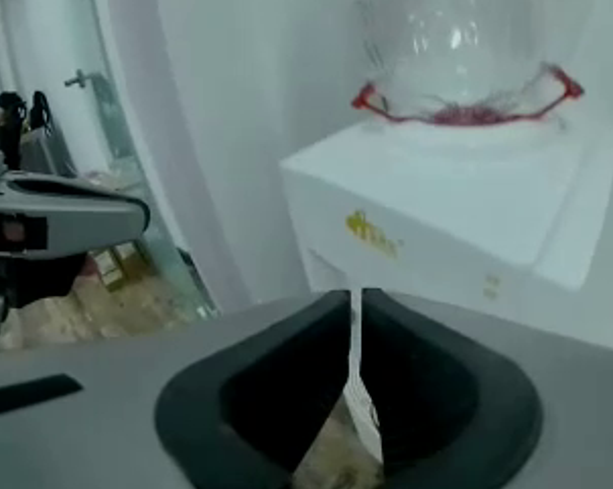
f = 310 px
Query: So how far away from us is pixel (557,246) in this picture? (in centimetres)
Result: The depth is 14.3 centimetres.
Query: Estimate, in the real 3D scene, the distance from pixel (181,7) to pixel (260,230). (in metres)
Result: They're about 0.498 metres apart.
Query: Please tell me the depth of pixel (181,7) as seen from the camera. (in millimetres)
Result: That's 423 millimetres.
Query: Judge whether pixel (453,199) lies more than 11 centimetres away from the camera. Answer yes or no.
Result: Yes
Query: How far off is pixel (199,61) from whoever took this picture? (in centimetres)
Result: The depth is 49.1 centimetres.
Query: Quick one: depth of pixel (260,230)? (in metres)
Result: It's 0.736 metres away.
